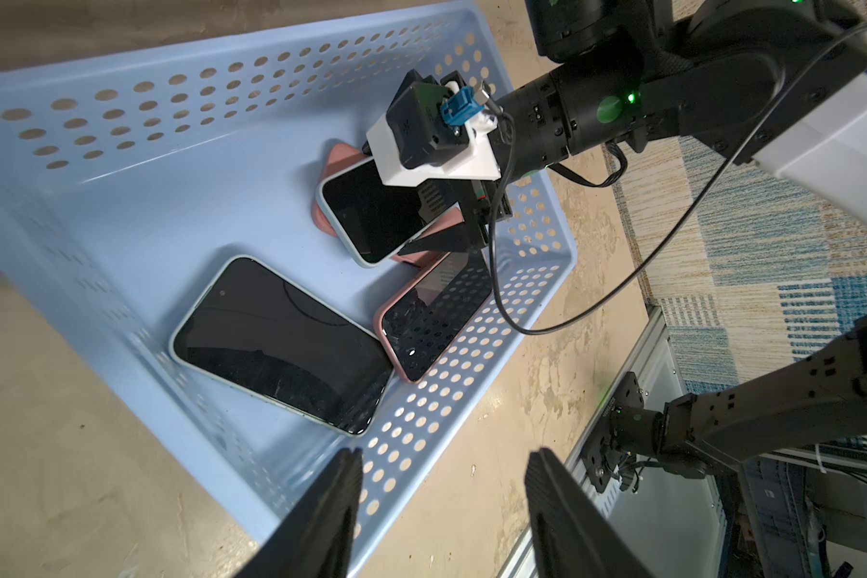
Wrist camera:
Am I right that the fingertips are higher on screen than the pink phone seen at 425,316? no
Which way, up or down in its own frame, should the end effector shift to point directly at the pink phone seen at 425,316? down
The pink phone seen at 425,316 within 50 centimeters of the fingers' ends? yes
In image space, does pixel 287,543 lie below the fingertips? yes
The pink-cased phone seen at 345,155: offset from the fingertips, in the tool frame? left by 8.6 centimeters, up by 5.3 centimeters, forward by 22.4 centimeters
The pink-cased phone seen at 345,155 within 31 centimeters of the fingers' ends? yes
